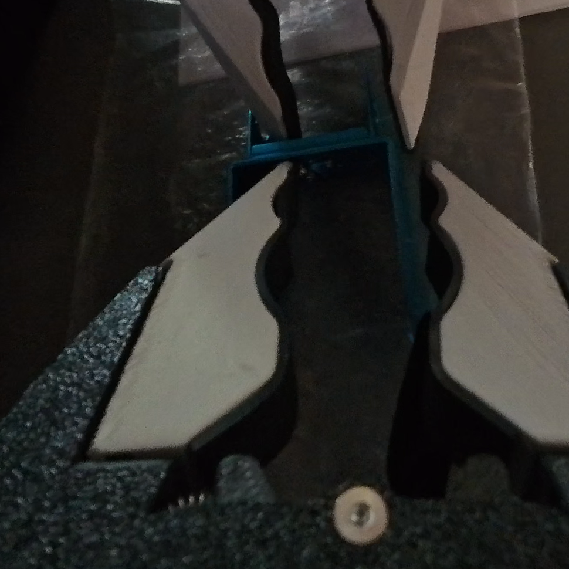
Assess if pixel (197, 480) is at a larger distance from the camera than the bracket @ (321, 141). No.
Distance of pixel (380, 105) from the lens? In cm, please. Approximately 16.5 centimetres.
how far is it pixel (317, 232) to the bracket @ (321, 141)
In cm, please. About 3.4 centimetres apart.
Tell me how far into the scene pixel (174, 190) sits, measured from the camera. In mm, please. It's 197 millimetres away.
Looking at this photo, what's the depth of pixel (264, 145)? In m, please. Approximately 0.162 metres.
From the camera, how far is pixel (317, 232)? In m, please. I'd say 0.171 metres.
